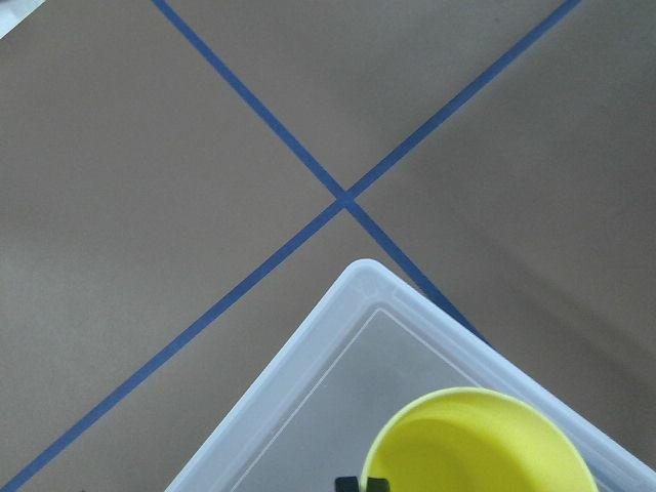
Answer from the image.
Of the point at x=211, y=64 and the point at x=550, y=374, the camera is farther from the point at x=211, y=64.
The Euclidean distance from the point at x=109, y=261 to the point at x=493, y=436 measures 34.5 centimetres.
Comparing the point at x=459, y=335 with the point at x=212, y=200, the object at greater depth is the point at x=212, y=200.
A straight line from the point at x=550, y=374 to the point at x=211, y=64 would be 39.4 centimetres long.
